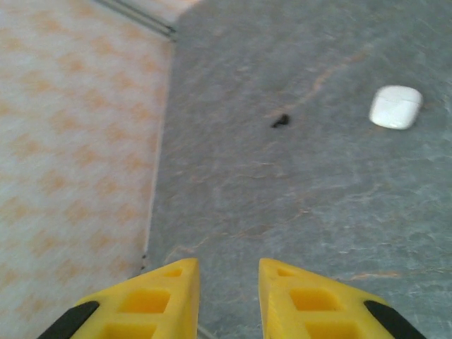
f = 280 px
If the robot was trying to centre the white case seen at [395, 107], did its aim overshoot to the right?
No.
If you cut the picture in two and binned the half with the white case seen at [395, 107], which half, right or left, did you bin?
Right.
